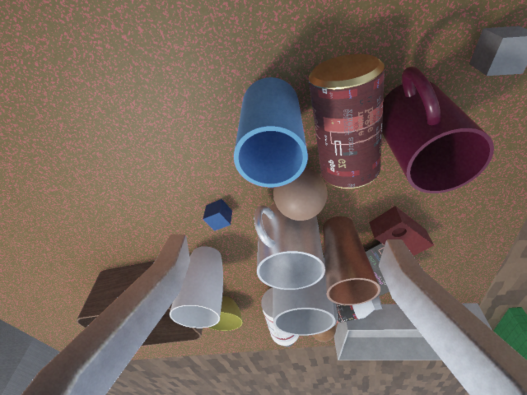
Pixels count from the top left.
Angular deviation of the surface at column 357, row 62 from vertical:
0 deg
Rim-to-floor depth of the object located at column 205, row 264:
11 centimeters
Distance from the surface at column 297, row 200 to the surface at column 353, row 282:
17 centimeters
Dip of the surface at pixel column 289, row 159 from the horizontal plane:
90 deg
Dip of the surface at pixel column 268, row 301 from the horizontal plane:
90 deg
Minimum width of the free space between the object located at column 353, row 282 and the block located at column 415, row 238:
2 centimeters
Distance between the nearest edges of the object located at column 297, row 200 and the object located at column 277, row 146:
4 centimeters
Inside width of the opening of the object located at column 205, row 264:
7 centimeters
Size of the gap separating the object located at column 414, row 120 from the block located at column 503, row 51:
3 centimeters
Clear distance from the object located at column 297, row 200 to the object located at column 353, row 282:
6 centimeters
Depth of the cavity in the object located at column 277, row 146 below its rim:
10 centimeters
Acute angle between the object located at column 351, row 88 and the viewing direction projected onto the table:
14 deg
